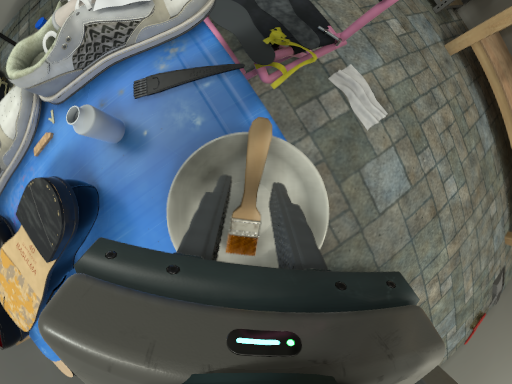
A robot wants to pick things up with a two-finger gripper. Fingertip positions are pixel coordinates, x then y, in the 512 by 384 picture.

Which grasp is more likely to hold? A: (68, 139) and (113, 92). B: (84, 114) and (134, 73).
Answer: A

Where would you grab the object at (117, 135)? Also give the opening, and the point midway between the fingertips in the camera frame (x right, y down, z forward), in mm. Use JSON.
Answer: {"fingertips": [[83, 147], [102, 98]], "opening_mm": 53, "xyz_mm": [-166, -70, 181]}

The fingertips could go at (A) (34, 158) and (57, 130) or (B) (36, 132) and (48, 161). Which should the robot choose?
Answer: A

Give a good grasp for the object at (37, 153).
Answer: [[41, 133], [47, 152]]

